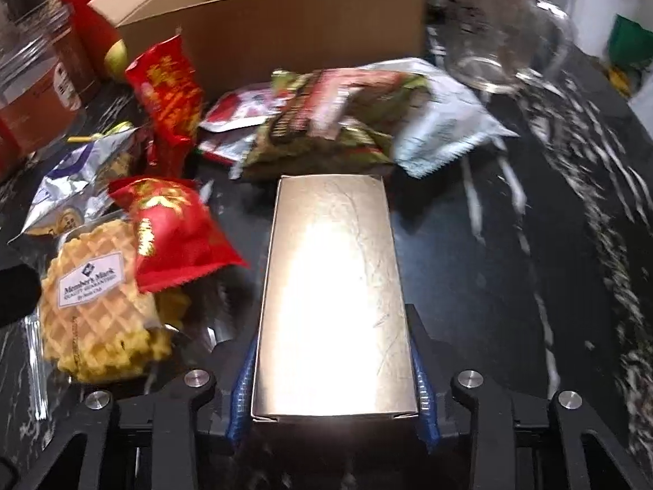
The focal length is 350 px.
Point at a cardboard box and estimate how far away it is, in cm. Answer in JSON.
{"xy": [333, 347], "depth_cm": 9.0}
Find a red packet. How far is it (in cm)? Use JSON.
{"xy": [183, 245], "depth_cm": 12.4}
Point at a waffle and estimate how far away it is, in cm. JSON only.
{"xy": [102, 337], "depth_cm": 11.6}
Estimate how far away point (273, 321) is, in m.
0.10
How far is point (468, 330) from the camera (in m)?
0.14
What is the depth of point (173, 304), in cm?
14.0
